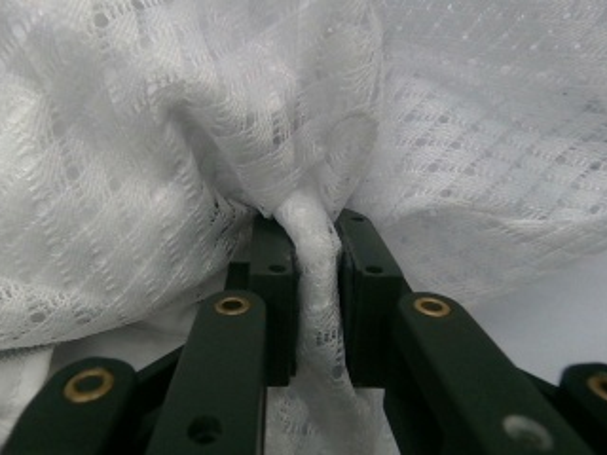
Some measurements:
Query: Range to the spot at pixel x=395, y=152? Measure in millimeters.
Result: 132 millimeters
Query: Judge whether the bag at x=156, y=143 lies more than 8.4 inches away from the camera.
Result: Nope
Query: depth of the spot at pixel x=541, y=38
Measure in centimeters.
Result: 12.3 centimeters
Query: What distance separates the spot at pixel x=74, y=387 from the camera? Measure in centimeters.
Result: 5.6 centimeters
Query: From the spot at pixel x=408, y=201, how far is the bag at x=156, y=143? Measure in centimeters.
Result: 7.4 centimeters
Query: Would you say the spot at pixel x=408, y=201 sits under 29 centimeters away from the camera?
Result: Yep
